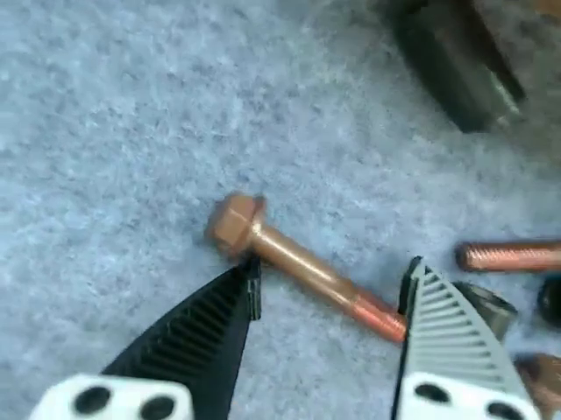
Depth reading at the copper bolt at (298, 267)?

11.4 cm

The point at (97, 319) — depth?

12.0 cm

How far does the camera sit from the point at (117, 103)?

10.4 cm

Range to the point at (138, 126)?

10.6 cm

